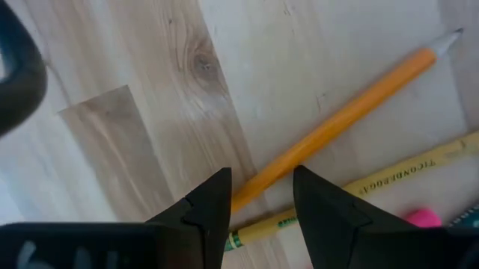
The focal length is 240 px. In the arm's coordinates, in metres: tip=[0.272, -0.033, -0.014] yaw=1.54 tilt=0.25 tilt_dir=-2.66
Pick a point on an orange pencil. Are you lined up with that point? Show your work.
Orange pencil: pixel (352, 108)
Where the gripper would land: (263, 179)
Offset right in the picture ~ 0.035 m
Offset up in the picture ~ 0.032 m
Picture right, in the arm's axes = (cos(yaw), sin(yaw)) = (cos(1.54), sin(1.54)) = (0.031, 1.000)
Picture up, in the arm's axes = (-sin(yaw), cos(yaw)) = (-1.000, 0.031)
Move = offset right * picture right + offset up * picture up = 0.035 * (0.031, 1.000) + 0.032 * (-1.000, 0.031) = (-0.031, 0.036) m
Target = tip + move = (0.272, -0.033) + (-0.031, 0.036) = (0.241, 0.003) m
Distance to move = sqrt((-0.031)**2 + 0.036**2) = 0.048 m
Lined up (within 0.02 m)? 0.048 >= 0.02, so no
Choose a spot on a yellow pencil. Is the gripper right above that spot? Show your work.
Yellow pencil: pixel (396, 173)
Where the gripper would land: (263, 179)
Offset right in the picture ~ 0.056 m
Offset up in the picture ~ 0.005 m
Picture right, in the arm's axes = (cos(yaw), sin(yaw)) = (cos(1.54), sin(1.54)) = (0.031, 1.000)
Picture up, in the arm's axes = (-sin(yaw), cos(yaw)) = (-1.000, 0.031)
Move = offset right * picture right + offset up * picture up = 0.056 * (0.031, 1.000) + 0.005 * (-1.000, 0.031) = (-0.003, 0.056) m
Target = tip + move = (0.272, -0.033) + (-0.003, 0.056) = (0.269, 0.023) m
Distance to move = sqrt((-0.003)**2 + 0.056**2) = 0.056 m
Lined up (within 0.02 m)? 0.056 >= 0.02, so no
